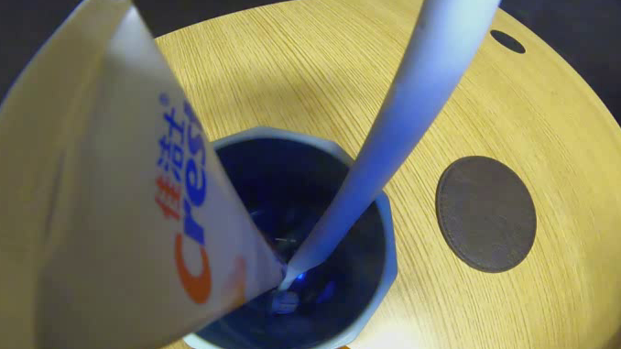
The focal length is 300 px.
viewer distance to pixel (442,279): 207 millimetres
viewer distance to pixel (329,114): 270 millimetres
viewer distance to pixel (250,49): 296 millimetres
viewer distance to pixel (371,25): 326 millimetres
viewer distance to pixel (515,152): 260 millimetres
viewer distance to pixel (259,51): 297 millimetres
